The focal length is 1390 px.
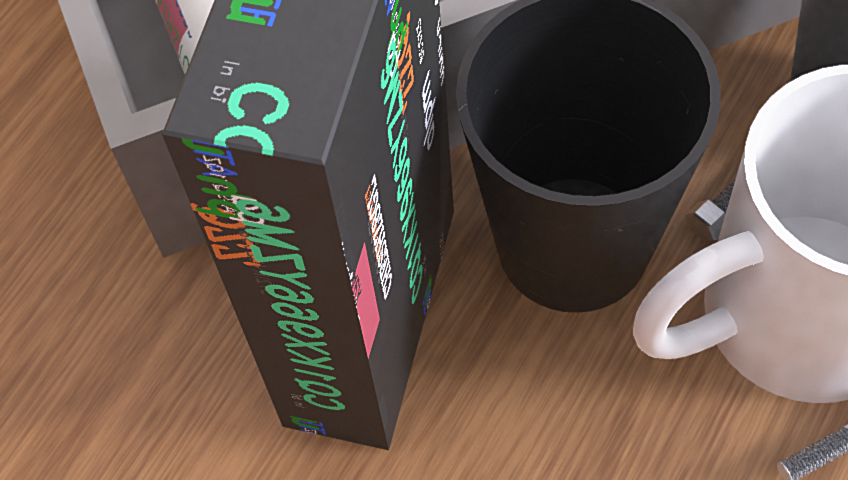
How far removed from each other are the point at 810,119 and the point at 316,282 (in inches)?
6.81

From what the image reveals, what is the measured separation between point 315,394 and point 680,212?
15.3 centimetres

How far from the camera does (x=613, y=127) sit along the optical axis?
1.548 ft

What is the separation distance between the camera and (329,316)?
0.371m

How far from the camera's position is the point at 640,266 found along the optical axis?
0.459 meters

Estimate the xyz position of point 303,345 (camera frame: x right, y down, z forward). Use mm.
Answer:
(-34, 30, 395)

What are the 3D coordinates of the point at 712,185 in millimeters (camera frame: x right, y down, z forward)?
(104, -20, 502)

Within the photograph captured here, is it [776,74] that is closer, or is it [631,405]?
[631,405]

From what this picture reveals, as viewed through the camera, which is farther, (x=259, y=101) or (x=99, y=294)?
(x=99, y=294)

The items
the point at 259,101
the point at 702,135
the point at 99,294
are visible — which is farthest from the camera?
the point at 99,294

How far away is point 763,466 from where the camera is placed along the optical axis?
17.81 inches

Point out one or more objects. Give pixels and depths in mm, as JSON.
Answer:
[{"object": "box", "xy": [322, 194], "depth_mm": 310}, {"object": "mug", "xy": [780, 277], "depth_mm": 402}]

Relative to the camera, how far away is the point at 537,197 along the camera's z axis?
15.49 inches

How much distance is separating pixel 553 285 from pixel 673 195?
0.066 m

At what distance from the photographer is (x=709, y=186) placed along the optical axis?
50.1cm

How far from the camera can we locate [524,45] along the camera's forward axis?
1.433 ft

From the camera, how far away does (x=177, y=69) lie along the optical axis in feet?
1.752

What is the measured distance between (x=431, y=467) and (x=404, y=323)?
0.052m
